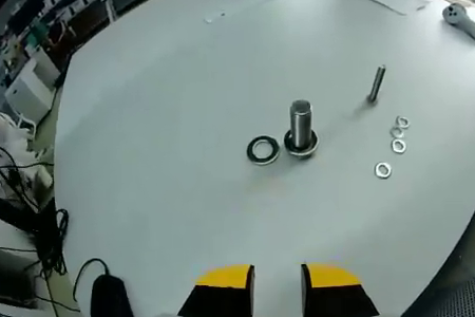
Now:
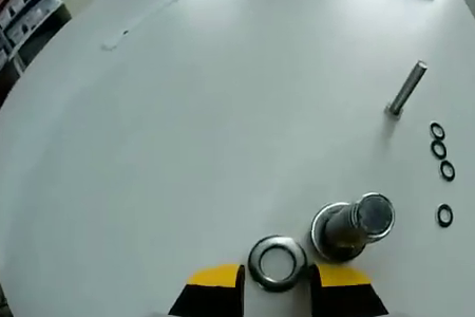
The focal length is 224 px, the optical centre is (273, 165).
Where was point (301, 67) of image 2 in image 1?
[324, 64]
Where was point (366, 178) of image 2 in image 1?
[332, 128]
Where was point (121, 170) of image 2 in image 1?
[200, 89]
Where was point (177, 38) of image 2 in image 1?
[258, 29]
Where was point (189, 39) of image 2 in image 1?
[265, 31]
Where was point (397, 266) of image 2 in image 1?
[331, 183]
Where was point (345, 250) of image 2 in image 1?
[297, 149]
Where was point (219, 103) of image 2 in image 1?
[268, 70]
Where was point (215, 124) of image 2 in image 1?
[262, 80]
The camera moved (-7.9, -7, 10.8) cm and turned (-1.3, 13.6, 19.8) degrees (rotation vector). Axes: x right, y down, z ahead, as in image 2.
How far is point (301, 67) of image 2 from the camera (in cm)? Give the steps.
Same point in image 1: (324, 64)
Lens distortion: too large to triangulate
Estimated depth ≈ 19.9 cm
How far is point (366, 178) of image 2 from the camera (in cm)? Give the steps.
Same point in image 1: (332, 128)
Lens distortion: too large to triangulate
Estimated depth ≈ 15.4 cm
